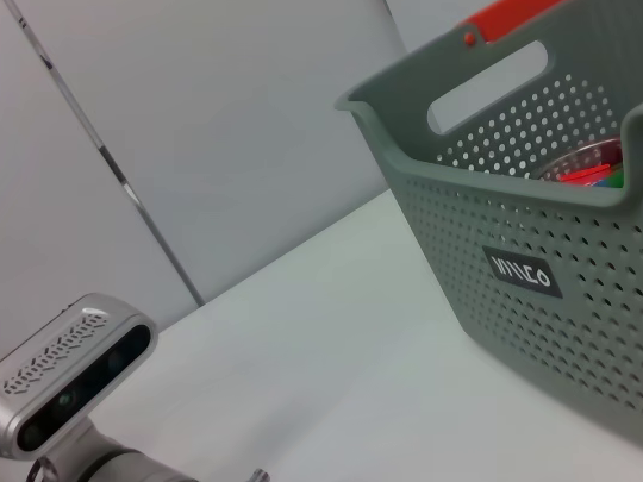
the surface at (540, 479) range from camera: 377 mm
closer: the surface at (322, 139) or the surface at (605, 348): the surface at (605, 348)
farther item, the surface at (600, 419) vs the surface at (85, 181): the surface at (85, 181)
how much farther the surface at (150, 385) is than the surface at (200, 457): 171 mm
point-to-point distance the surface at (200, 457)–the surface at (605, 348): 350 mm
